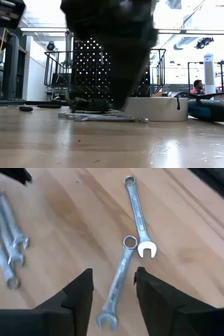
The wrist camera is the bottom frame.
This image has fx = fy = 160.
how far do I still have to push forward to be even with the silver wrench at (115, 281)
Around 7 cm forward.
